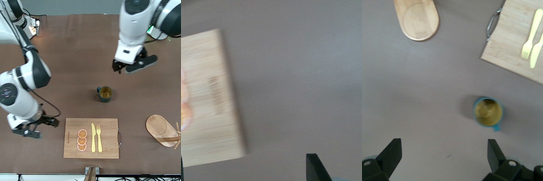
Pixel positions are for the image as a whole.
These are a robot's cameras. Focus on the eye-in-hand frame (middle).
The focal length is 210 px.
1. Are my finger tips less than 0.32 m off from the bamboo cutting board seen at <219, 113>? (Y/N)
Y
